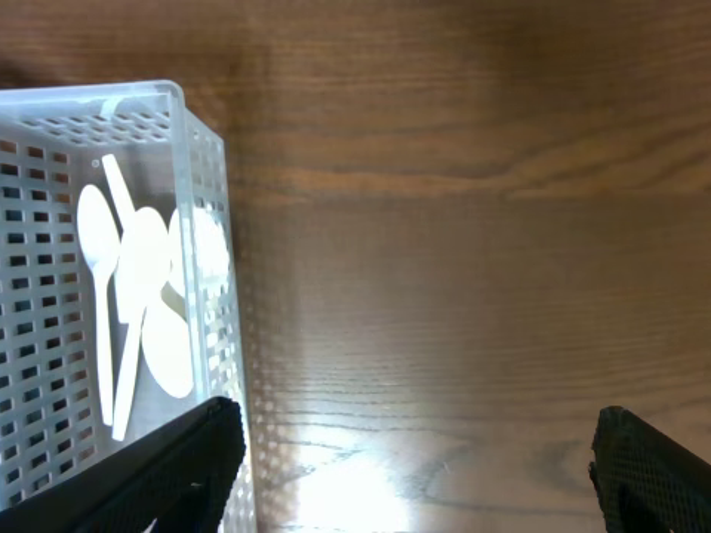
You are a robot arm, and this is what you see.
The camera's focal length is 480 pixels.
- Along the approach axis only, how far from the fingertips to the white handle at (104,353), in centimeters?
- 20.4 cm in the pointing direction.
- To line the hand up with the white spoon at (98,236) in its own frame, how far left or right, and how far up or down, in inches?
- The alignment correction needed for the white spoon at (98,236) in the gripper frame is 8.5 in to the left and 1.8 in down.
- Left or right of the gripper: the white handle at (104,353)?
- Going by the photo, left.
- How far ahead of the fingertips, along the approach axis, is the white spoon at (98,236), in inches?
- 9.0 in along the approach axis.
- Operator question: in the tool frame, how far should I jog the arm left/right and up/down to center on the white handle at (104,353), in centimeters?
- The in-plane displacement from the gripper axis to the white handle at (104,353) amounts to 21.8 cm to the left and 12.4 cm down.
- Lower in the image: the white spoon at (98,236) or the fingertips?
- The fingertips are lower in the image.
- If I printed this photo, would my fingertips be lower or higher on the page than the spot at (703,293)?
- The fingertips are lower in the photo.
